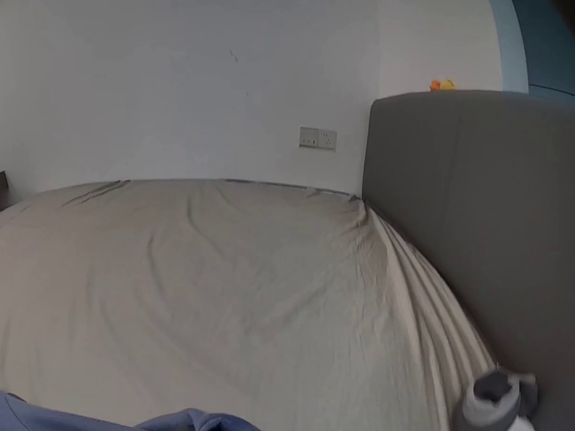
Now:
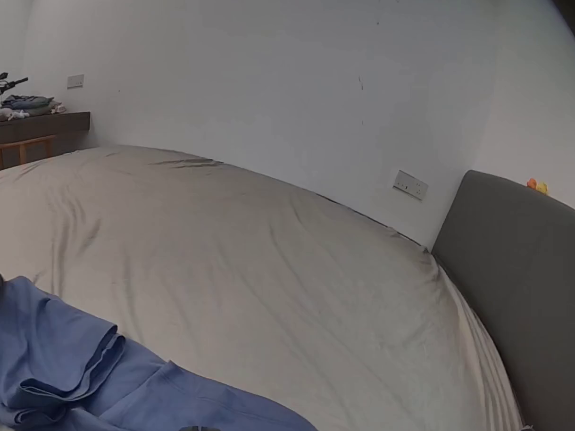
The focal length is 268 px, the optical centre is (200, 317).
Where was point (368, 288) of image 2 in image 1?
[251, 266]
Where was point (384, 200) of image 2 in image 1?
[295, 163]
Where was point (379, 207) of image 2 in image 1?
[293, 171]
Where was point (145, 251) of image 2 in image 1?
[24, 305]
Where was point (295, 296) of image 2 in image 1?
[150, 306]
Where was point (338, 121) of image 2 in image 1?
[223, 101]
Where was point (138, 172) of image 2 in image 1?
[44, 221]
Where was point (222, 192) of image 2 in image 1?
[116, 215]
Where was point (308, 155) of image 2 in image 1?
[205, 146]
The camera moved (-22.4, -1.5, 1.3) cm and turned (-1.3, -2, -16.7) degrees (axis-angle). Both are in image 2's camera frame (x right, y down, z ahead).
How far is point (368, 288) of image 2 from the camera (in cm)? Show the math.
Same point in image 1: (251, 266)
Lens distortion: too large to triangulate
Depth by eye ≈ 52.4 cm
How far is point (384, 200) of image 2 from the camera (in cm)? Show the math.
Same point in image 1: (295, 163)
Lens distortion: too large to triangulate
Depth by eye ≈ 104.5 cm
